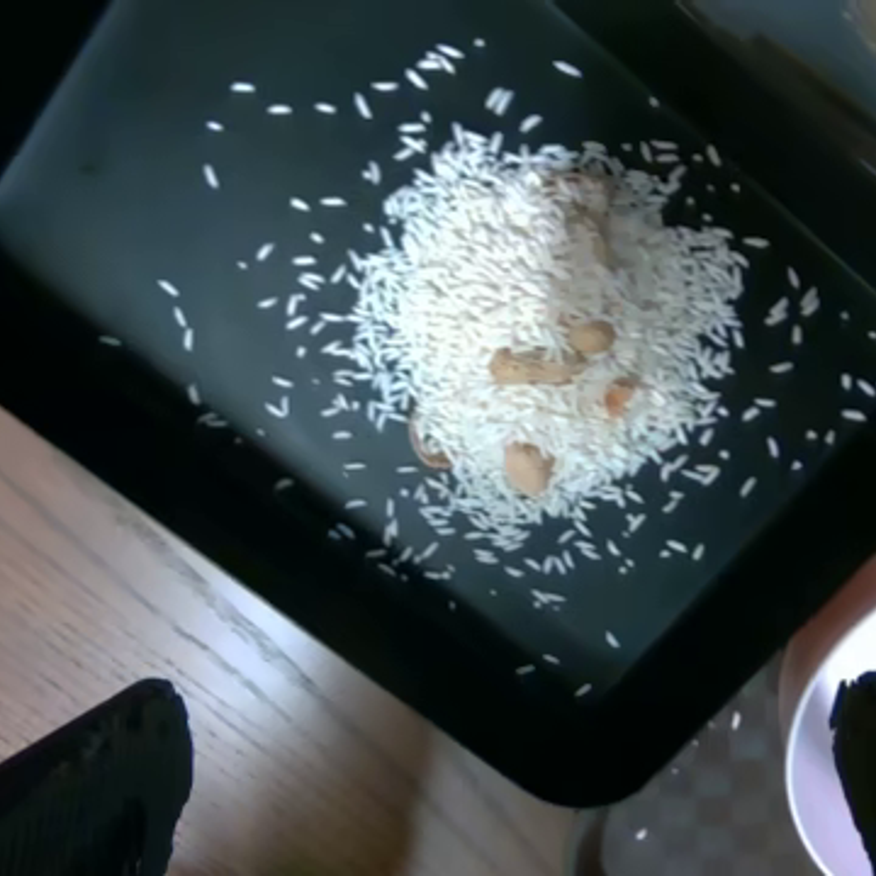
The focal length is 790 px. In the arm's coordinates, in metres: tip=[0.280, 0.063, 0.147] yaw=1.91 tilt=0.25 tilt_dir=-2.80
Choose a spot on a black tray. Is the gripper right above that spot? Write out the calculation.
Black tray: pixel (23, 198)
Spot straight below the gripper: (504, 450)
Gap right in the picture ~ -0.146 m
Gap up in the picture ~ 0.074 m
Picture right, in the arm's axes = (cos(yaw), sin(yaw)) = (cos(1.91), sin(1.91)) = (-0.333, 0.943)
Picture up, in the arm's axes = (-sin(yaw), cos(yaw)) = (-0.943, -0.333)
Move = gap right * picture right + gap up * picture up = -0.146 * (-0.333, 0.943) + 0.074 * (-0.943, -0.333) = (-0.021, -0.162) m
New position = tip + move = (0.280, 0.063) + (-0.021, -0.162) = (0.259, -0.099) m
Length of the move = sqrt((-0.021)**2 + (-0.162)**2) = 0.163 m
Lined up (within 0.02 m)? 0.163 >= 0.02, so no
